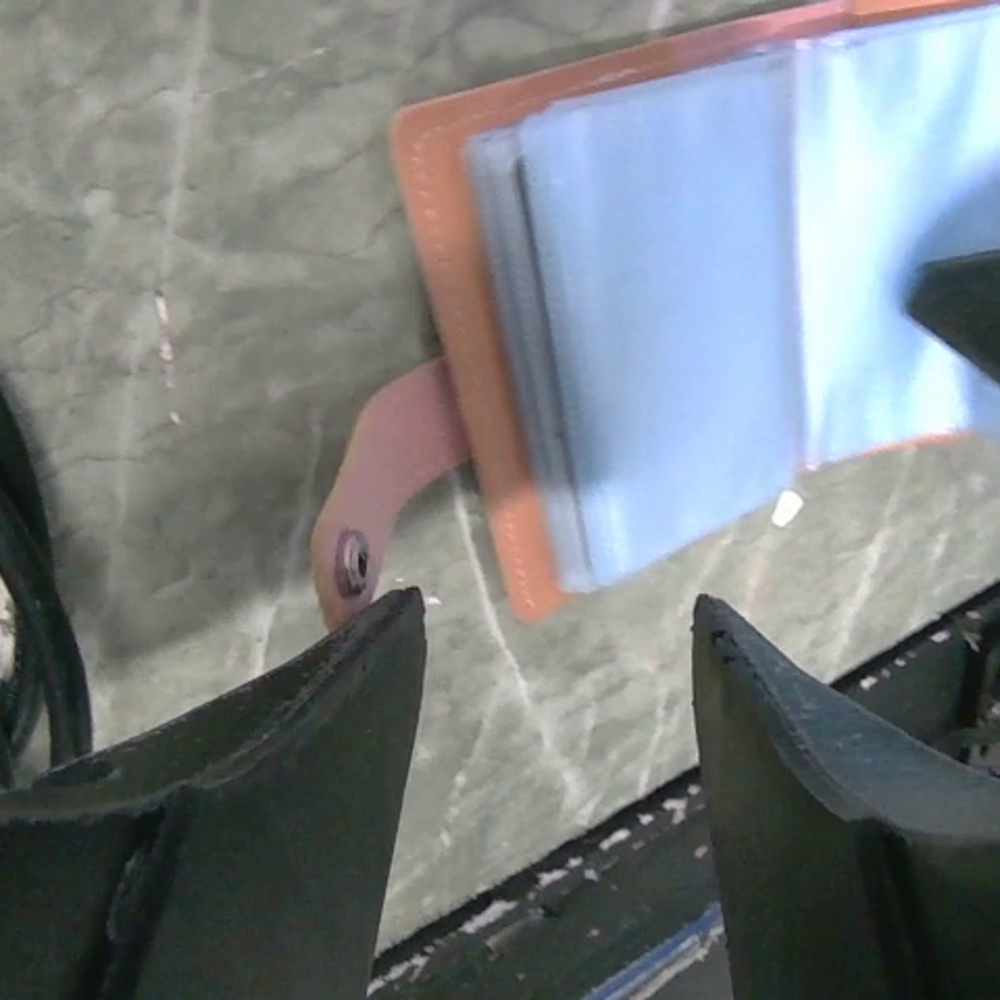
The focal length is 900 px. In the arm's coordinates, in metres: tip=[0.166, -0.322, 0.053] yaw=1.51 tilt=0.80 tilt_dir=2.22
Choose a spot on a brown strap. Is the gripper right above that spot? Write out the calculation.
Brown strap: pixel (409, 436)
Spot straight below the gripper: (440, 530)
Error right in the image ~ -0.006 m
Error up in the image ~ 0.022 m
Image right, in the arm's axes = (cos(yaw), sin(yaw)) = (cos(1.51), sin(1.51)) = (0.061, 0.998)
Image up, in the arm's axes = (-sin(yaw), cos(yaw)) = (-0.998, 0.061)
Move = error right * image right + error up * image up = -0.006 * (0.061, 0.998) + 0.022 * (-0.998, 0.061) = (-0.022, -0.005) m
New position = tip + move = (0.166, -0.322) + (-0.022, -0.005) = (0.144, -0.327) m
Length of the move = sqrt((-0.022)**2 + (-0.005)**2) = 0.023 m
Lined up (within 0.02 m)? 0.023 >= 0.02, so no
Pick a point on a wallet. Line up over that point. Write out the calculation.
Wallet: pixel (690, 196)
Spot straight below the gripper: (440, 530)
Error right in the image ~ 0.045 m
Error up in the image ~ 0.062 m
Image right, in the arm's axes = (cos(yaw), sin(yaw)) = (cos(1.51), sin(1.51)) = (0.061, 0.998)
Image up, in the arm's axes = (-sin(yaw), cos(yaw)) = (-0.998, 0.061)
Move = error right * image right + error up * image up = 0.045 * (0.061, 0.998) + 0.062 * (-0.998, 0.061) = (-0.059, 0.049) m
New position = tip + move = (0.166, -0.322) + (-0.059, 0.049) = (0.107, -0.273) m
Length of the move = sqrt((-0.059)**2 + 0.049**2) = 0.077 m
Lined up before the move (within 0.02 m)? 0.077 >= 0.02, so no
